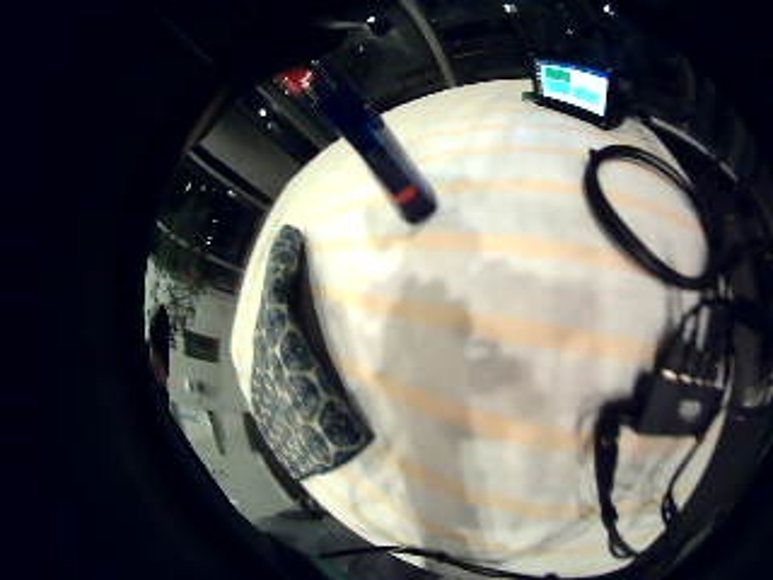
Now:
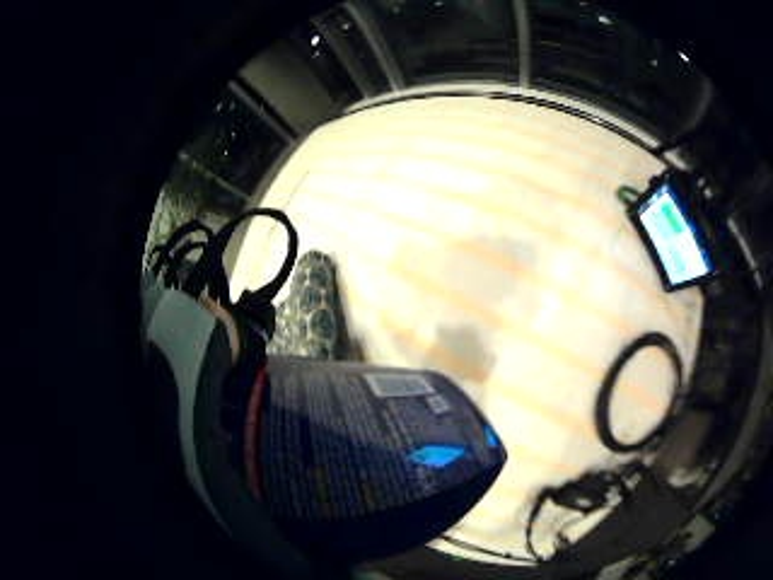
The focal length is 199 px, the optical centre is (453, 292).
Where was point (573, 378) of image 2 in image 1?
[543, 202]
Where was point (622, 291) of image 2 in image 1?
[555, 136]
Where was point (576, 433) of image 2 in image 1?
[602, 271]
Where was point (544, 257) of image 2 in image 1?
[465, 144]
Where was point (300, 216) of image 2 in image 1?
hidden
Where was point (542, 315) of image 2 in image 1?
[474, 171]
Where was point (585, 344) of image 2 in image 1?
[537, 173]
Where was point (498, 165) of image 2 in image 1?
[421, 124]
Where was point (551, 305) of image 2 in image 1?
[482, 162]
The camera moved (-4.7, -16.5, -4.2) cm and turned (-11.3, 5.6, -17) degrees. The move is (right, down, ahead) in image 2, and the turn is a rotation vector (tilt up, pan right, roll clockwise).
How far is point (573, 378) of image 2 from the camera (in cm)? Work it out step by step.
In image 1: (543, 202)
Lens distortion: too large to triangulate
Depth by eye: about 17.1 cm
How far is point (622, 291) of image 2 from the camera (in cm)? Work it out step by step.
In image 1: (555, 136)
Lens distortion: too large to triangulate
Depth by eye: about 17.9 cm
